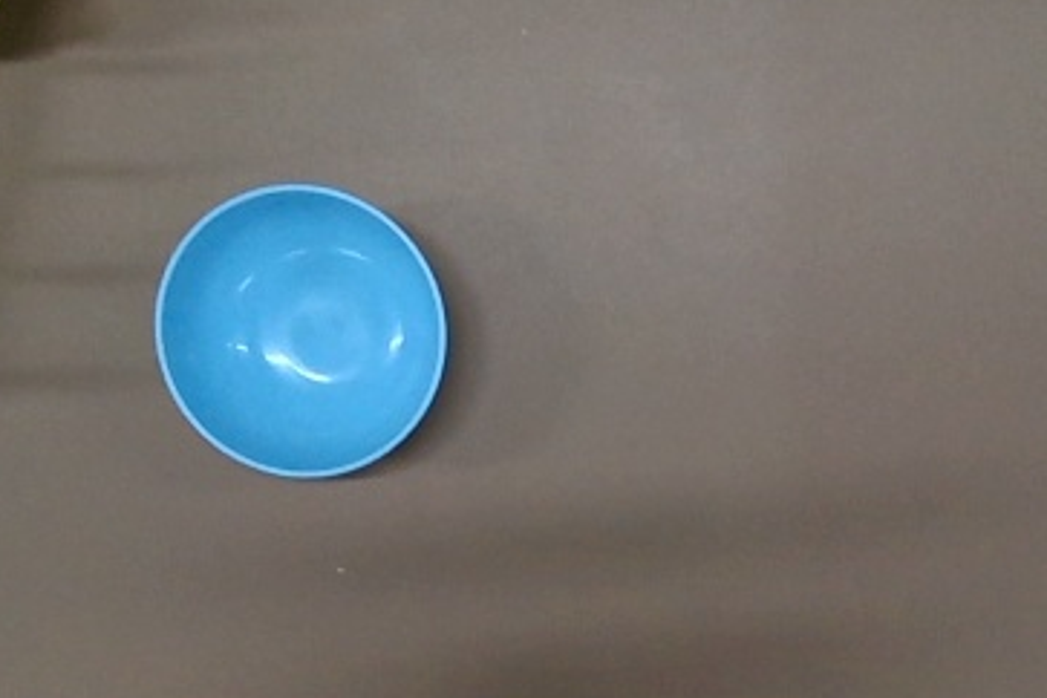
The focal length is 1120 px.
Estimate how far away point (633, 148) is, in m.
0.550
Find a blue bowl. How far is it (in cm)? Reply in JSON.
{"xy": [301, 327], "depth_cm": 55.3}
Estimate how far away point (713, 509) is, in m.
0.577
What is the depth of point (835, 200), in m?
0.554
